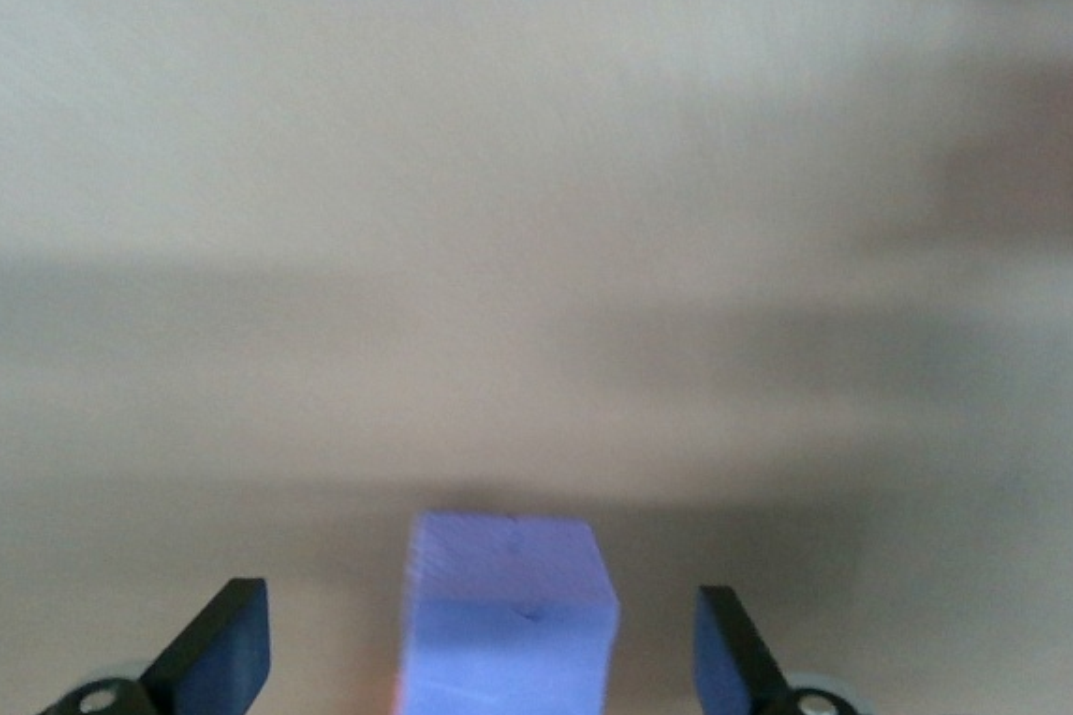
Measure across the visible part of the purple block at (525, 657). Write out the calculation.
Actual size ≈ 5.6 cm
Endpoints: (403, 645), (610, 666)
Size in the image = √((610 − 403)² + (666 − 645)²) = 208 px
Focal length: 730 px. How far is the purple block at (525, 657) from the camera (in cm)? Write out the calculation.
Distance = focal length × actual size / size in the image = 730 × 5.6 / 208 = 19.7 cm
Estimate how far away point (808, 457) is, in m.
0.252
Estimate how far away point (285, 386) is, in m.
0.232
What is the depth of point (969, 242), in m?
0.241
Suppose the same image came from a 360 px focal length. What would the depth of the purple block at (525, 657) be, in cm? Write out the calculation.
Distance = focal length × actual size / size in the image = 360 × 5.6 / 208 = 9.7 cm
